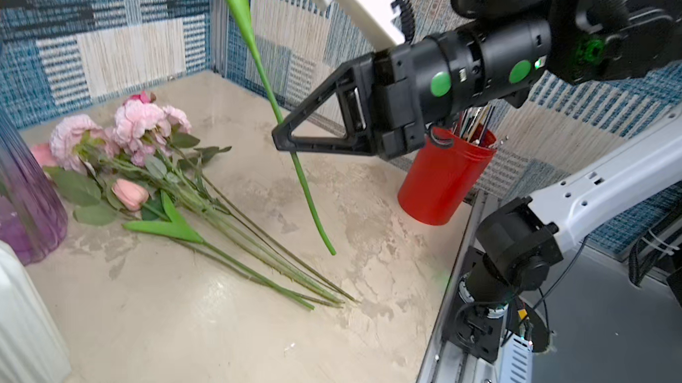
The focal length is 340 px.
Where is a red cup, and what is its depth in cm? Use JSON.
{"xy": [444, 173], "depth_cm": 54.9}
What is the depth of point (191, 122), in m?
0.683
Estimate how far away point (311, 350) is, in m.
0.400
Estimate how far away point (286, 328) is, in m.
0.413
